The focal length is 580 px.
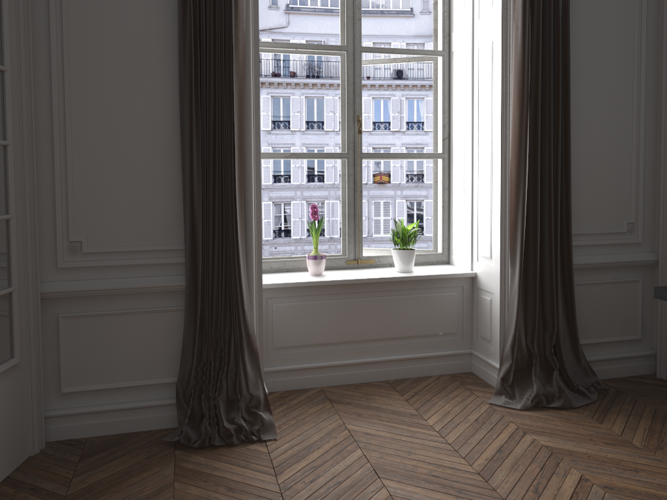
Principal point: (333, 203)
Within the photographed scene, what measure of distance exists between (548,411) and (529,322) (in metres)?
0.51

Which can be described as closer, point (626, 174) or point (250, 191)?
point (250, 191)

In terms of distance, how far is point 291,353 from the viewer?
3.64 meters

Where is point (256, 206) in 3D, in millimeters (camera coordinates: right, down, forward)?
(-425, 15, 3167)

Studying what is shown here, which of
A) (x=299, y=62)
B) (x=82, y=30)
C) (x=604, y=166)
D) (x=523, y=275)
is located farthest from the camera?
(x=299, y=62)

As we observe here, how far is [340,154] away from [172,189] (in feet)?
4.27

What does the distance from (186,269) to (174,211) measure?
0.32m

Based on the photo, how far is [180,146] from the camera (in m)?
3.07

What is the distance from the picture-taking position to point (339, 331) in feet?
12.1

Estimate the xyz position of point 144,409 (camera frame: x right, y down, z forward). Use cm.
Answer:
(-100, 110, 306)

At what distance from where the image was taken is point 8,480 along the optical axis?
8.41ft

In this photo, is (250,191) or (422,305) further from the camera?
(422,305)

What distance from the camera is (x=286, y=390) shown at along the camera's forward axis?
3614mm

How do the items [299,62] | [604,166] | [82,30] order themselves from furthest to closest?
1. [299,62]
2. [604,166]
3. [82,30]

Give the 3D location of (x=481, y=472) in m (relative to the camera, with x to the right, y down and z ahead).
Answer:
(0.67, 1.22, 2.60)

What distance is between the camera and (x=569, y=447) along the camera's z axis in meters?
2.83

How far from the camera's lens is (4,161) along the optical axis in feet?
8.52

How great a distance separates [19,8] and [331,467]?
259 cm

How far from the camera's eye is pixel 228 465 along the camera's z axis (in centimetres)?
269

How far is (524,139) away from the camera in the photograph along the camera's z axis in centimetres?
342

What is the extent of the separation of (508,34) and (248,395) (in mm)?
2578

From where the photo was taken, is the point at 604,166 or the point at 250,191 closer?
the point at 250,191

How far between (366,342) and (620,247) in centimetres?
179
